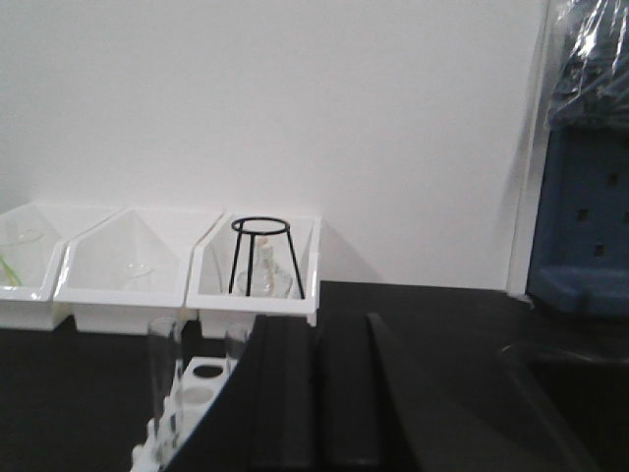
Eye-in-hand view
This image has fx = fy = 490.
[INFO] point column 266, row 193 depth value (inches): 31
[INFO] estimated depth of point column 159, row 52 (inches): 29
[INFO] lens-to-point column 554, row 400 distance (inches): 23
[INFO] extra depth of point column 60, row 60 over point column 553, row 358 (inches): 5
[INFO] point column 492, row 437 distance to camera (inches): 3
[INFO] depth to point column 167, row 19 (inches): 28
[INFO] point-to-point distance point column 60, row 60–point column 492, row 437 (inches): 32
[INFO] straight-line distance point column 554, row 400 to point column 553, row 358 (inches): 2
